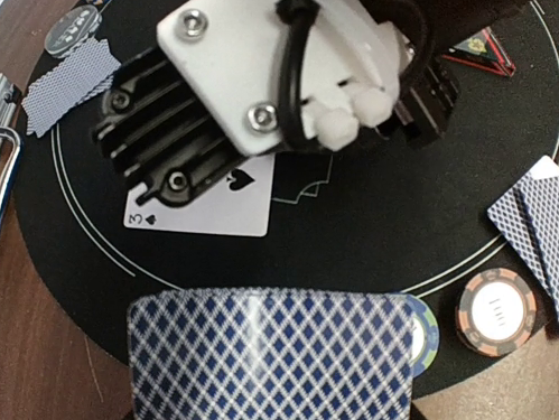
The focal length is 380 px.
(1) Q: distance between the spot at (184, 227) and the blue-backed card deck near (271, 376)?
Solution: 14.5 cm
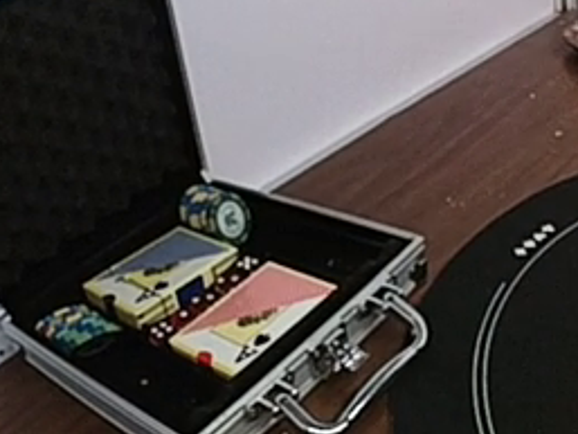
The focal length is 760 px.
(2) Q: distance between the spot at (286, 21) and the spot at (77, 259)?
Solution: 27.8 cm
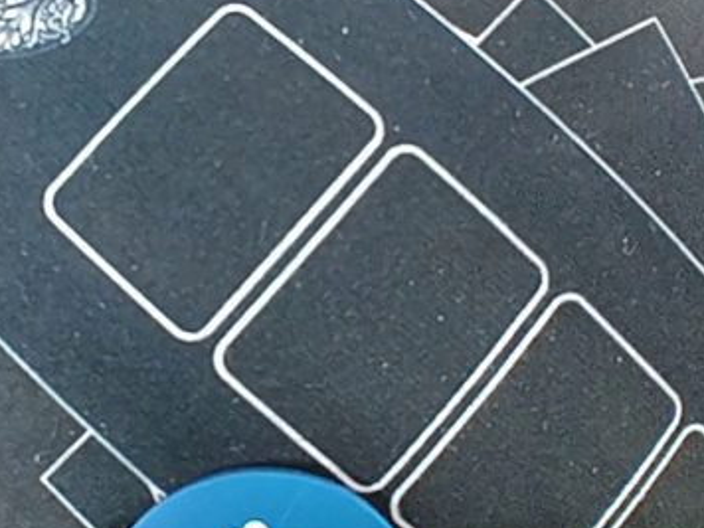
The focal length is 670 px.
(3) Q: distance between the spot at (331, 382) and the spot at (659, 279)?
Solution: 5.9 cm
